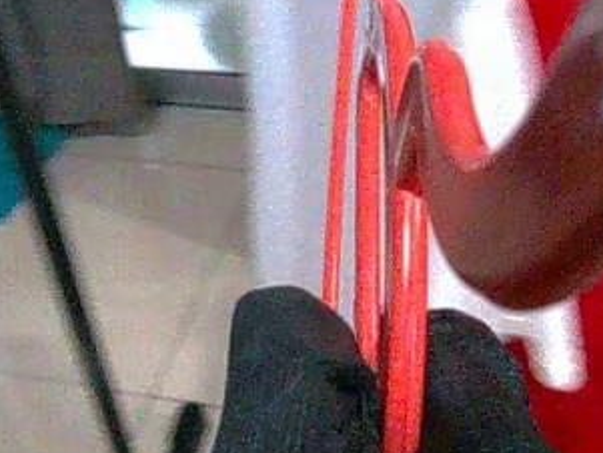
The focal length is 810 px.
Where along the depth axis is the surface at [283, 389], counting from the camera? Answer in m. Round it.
0.07m
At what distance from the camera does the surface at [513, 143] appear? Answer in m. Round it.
0.06m
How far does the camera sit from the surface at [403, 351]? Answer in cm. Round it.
7cm
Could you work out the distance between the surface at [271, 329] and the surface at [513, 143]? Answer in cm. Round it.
3cm
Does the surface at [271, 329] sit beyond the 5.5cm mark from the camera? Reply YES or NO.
YES
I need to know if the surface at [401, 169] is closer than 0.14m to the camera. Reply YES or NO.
YES
